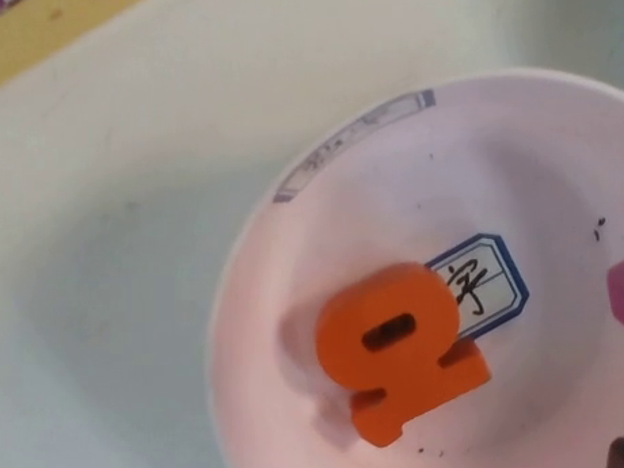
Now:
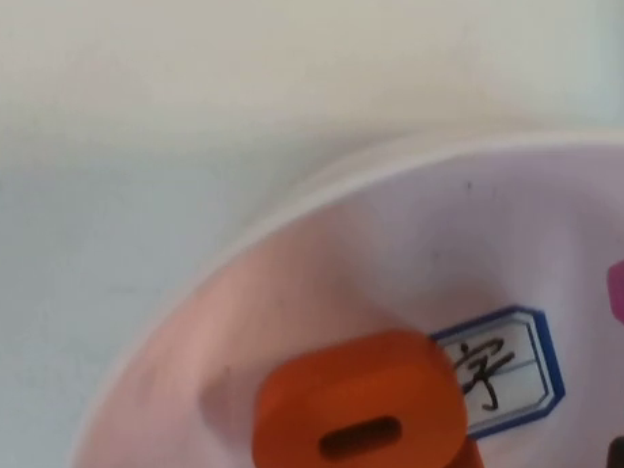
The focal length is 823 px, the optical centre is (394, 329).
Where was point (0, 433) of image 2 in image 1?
[165, 392]
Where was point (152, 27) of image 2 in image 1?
[237, 106]
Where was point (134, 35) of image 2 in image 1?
[228, 112]
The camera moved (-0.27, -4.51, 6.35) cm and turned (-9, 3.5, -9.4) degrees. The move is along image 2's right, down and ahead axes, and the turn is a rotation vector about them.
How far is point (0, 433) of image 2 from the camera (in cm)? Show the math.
In image 1: (165, 392)
Lens distortion: small
With the camera's turn undone = (165, 392) rotated by (9, -3.5, 9.4) degrees = (112, 220)
Parallax in y = 220 − 433 = -213 px
Pixels from centre = 220 − 329 = -109 px
Depth = (focal length × move down − pixels from centre × move ahead) ÷ parallax = (823 × (-4.51) − (-109) × 6.35) ÷ (-213) = (-3711.73 − (-692.15)) ÷ (-213) = -3019.58 ÷ (-213) = 14.2 cm
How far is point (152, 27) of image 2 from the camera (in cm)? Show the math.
In image 1: (237, 106)
Lens distortion: small
With the camera's turn undone = (237, 106) rotated by (9, -3.5, 9.4) degrees = (226, -73)
Parallax in y = -73 − 27 = -100 px
Pixels from centre = -73 − 329 = -402 px
Depth = (focal length × move down − pixels from centre × move ahead) ÷ parallax = (823 × (-4.51) − (-402) × 6.35) ÷ (-100) = (-3711.73 − (-2552.7)) ÷ (-100) = -1159.03 ÷ (-100) = 11.6 cm
